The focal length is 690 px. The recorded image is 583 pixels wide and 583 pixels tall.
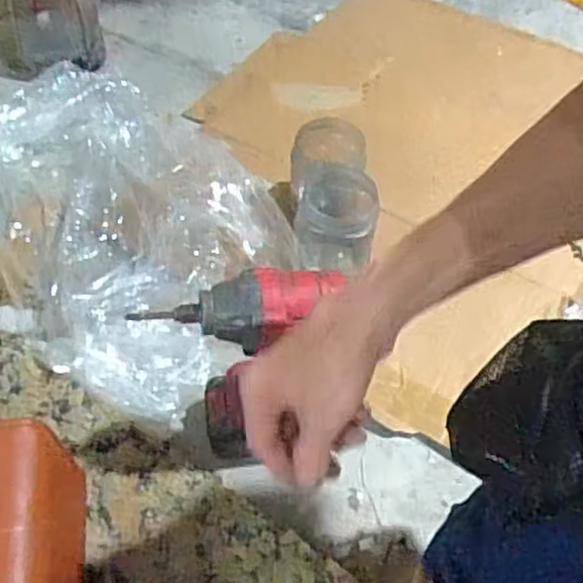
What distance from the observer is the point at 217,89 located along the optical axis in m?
1.123

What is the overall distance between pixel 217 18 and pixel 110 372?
0.787 metres

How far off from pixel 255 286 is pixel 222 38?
0.810m

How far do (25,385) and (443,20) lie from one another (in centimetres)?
98.8

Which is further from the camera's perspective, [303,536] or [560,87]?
[560,87]

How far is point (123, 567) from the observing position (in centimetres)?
63.3

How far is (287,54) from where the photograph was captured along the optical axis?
118.2cm

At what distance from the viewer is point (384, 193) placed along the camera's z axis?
988 millimetres

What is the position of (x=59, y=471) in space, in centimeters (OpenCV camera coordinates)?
(-18.7, 14.5, 55.4)

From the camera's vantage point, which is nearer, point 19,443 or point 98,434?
point 19,443

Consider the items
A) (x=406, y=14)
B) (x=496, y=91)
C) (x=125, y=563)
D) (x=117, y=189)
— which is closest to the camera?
(x=125, y=563)

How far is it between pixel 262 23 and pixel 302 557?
962mm

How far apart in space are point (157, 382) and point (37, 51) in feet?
2.064

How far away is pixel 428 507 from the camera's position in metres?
0.733

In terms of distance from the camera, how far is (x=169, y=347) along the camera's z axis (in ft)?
2.649

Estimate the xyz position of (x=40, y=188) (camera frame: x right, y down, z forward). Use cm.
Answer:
(-35.0, -14.3, 95.7)

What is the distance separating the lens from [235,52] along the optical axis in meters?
1.195

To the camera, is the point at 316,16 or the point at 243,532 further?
the point at 316,16

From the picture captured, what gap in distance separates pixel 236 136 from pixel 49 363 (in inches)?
18.42

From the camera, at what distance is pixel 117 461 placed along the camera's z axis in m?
0.696

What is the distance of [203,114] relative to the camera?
1.079 meters

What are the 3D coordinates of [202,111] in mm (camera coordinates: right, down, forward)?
(-140, -284, 1085)

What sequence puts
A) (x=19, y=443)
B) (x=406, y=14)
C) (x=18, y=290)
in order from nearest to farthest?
1. (x=19, y=443)
2. (x=18, y=290)
3. (x=406, y=14)
